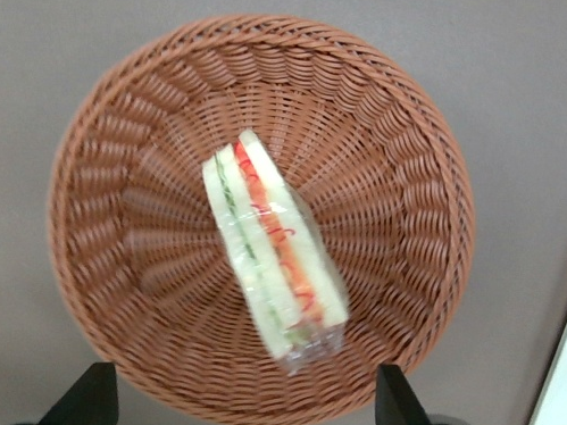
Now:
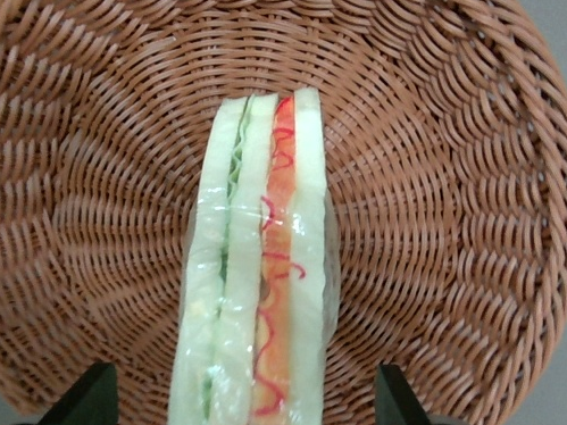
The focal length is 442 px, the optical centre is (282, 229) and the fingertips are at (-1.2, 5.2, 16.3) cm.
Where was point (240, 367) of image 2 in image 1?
[284, 294]
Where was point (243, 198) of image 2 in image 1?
[241, 211]
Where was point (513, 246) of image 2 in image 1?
[432, 202]
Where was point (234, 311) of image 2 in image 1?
[266, 268]
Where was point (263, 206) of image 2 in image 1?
[254, 209]
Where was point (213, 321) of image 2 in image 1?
[258, 280]
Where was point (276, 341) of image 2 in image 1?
[296, 271]
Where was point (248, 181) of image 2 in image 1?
[239, 200]
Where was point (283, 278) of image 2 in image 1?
[283, 240]
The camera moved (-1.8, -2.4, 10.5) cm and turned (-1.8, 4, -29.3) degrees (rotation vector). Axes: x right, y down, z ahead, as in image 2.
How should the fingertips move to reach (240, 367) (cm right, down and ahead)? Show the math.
Same point in image 1: (284, 294)
Lens distortion: small
Without the rotation = (284, 294) rotated by (1.8, -4, 29.3) degrees = (226, 266)
Disparity in y = 266 - 367 = -101 px
Pixels from centre = 266 - 229 = 37 px
Depth = (focal length * move down - pixels from centre * move ahead) / disparity = (442 * (-2.4) - 37 * 10.5) / (-101) = (-1060.8 - 388.5) / (-101) = -1449.3 / (-101) = 14.3 cm
Right of the camera = (x - centre x) * depth / focal length = (240 - 282) * 14.3 / 442 = -1.4 cm
Down from the camera = (y - centre y) * depth / focal length = (367 - 229) * 14.3 / 442 = 4.5 cm
Offset = (right, down, depth) - fingertips = (-1.4, 4.5, 14.3) - (-1.2, 5.2, 16.3) = (-0.2, -0.7, -2.0) cm
If I closed now, would that point be between the fingertips? maybe
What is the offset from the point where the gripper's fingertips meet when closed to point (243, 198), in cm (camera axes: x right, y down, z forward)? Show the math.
Same point in image 1: (241, 211)
Lens distortion: small
Without the rotation = (241, 211) rotated by (1.8, -4, 29.3) degrees = (229, 172)
Disparity in y = 172 - 198 = -26 px
Pixels from centre = 172 - 229 = -57 px
Depth = (focal length * move down - pixels from centre * move ahead) / disparity = (442 * (-2.4) - (-57) * 10.5) / (-26) = (-1060.8 - (-598.5)) / (-26) = -462.3 / (-26) = 17.8 cm
Right of the camera = (x - centre x) * depth / focal length = (243 - 282) * 17.8 / 442 = -1.6 cm
Down from the camera = (y - centre y) * depth / focal length = (198 - 229) * 17.8 / 442 = -1.2 cm
Offset = (right, down, depth) - fingertips = (-1.6, -1.2, 17.8) - (-1.2, 5.2, 16.3) = (-0.4, -6.4, 1.5) cm
If I closed now, would that point be between the fingertips? no
